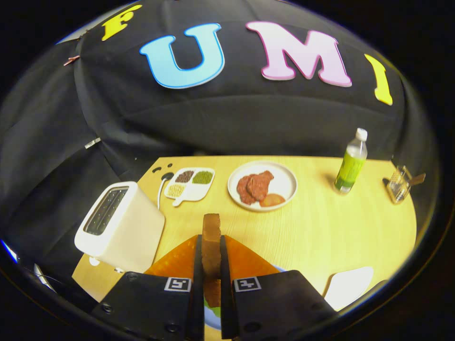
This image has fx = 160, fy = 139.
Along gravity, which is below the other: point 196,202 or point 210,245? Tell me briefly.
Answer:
The one that's lower is point 196,202.
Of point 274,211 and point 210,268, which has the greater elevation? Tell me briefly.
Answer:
Of point 274,211 and point 210,268, point 210,268 is higher.
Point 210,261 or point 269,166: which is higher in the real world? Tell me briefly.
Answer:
The one that's higher is point 210,261.
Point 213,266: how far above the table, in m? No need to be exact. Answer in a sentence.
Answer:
Relative to the table, the height of point 213,266 is 0.23 metres.
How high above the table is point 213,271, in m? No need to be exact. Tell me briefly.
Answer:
Measured up from the table, point 213,271 is at 0.23 metres.
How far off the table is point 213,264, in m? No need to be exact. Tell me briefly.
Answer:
Measured up from the table, point 213,264 is at 0.23 metres.
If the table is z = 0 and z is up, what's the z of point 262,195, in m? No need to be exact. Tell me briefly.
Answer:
Point 262,195 is 0.02 metres above the table.
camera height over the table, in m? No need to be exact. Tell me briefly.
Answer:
The camera is 0.34 metres above the table.
